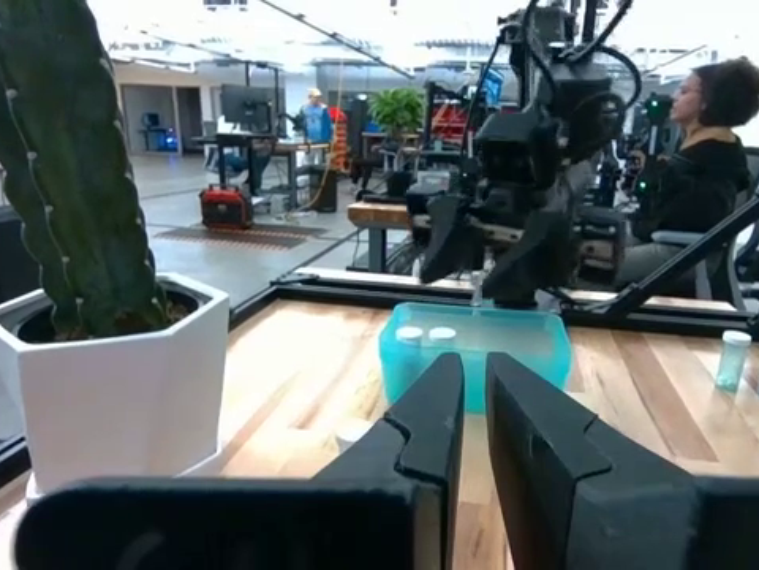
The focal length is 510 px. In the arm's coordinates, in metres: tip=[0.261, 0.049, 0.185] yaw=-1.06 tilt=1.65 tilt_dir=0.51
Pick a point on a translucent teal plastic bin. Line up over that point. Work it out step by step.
Translucent teal plastic bin: at (429, 331)
Going straight down, the gripper lands: below the image
Error right in the image ≈ -0.013 m
Error up in the image ≈ 0.398 m
Image right, in the arm's axes = (cos(yaw), sin(yaw)) = (cos(-1.06), sin(-1.06)) = (0.489, -0.872)
Image up, in the arm's axes = (-sin(yaw), cos(yaw)) = (0.872, 0.489)
Move = error right · image right + error up · image up = -0.013 · (0.489, -0.872) + 0.398 · (0.872, 0.489) = (0.341, 0.206) m
Goal = tip + move = (0.261, 0.049) + (0.341, 0.206) = (0.602, 0.255) m
Length of the move = √(0.341² + 0.206²) = 0.398 m
Lined up before the move (within 0.02 m)? 0.398 ≥ 0.02, so no
